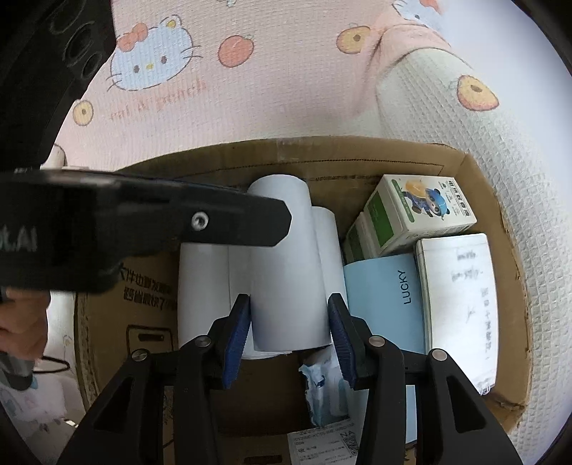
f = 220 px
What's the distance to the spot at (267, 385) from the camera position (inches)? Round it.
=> 9 inches
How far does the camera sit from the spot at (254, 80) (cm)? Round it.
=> 34 centimeters
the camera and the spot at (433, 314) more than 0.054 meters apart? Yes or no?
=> yes
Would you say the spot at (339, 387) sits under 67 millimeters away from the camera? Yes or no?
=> no
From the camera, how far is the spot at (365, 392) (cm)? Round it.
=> 14 centimeters
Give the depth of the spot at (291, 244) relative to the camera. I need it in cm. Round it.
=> 12 centimeters
